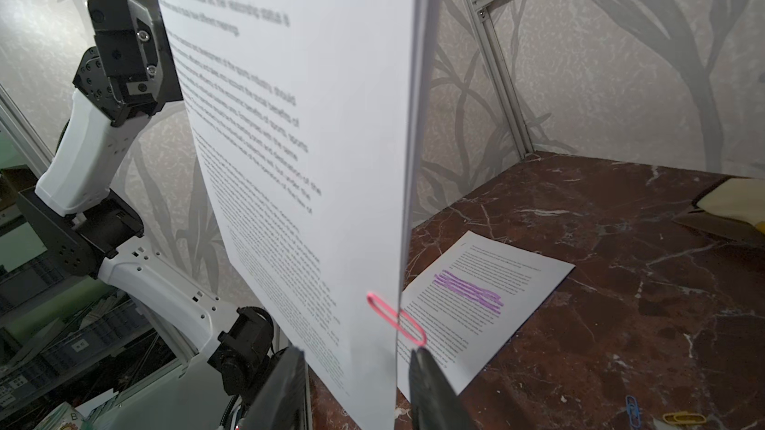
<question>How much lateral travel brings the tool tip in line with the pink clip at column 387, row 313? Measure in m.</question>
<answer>right by 0.010 m</answer>
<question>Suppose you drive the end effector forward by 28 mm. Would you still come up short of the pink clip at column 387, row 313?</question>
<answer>nope</answer>
